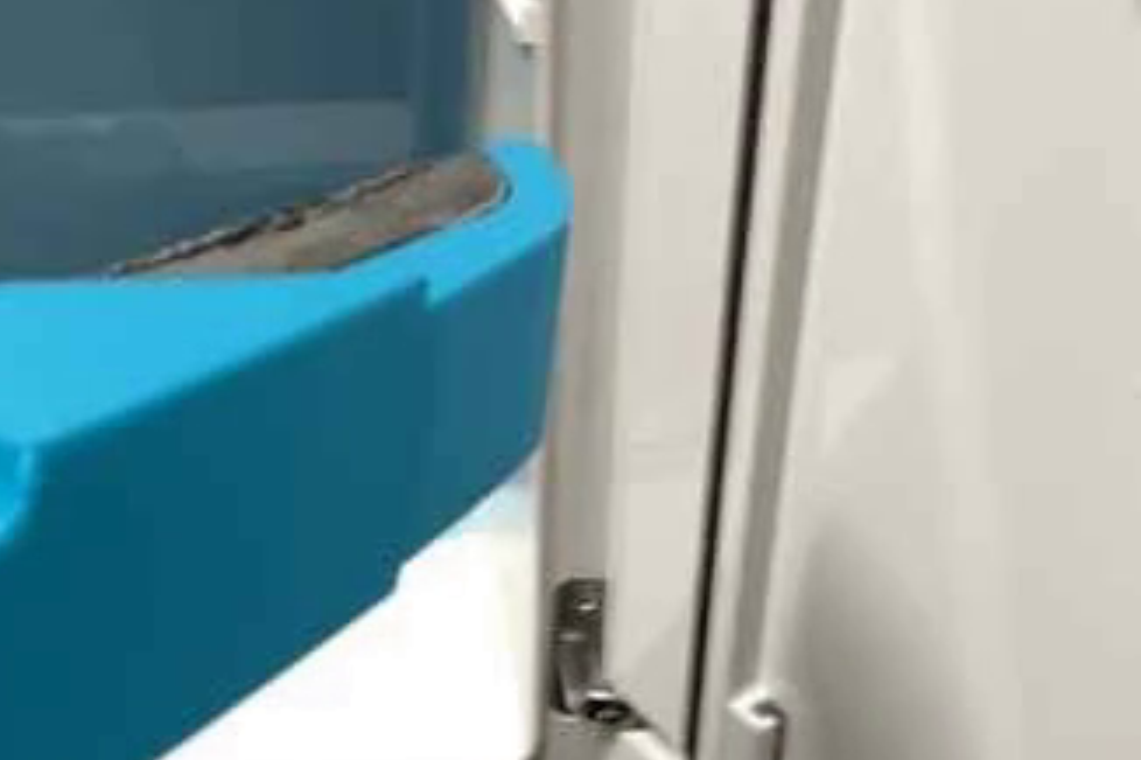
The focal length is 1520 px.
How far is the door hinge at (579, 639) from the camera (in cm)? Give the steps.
Physical size ≈ 2.9 cm
Edges: (565, 579), (600, 722)
Size in pixels = sqrt((600 - 565)^2 + (722 - 579)^2) = 147 px
Depth = focal length * physical size / size in pixels = 1520 * 2.9 / 147 = 30.0 cm
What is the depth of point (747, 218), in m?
0.231
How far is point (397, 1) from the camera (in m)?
0.451
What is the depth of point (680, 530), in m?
0.266
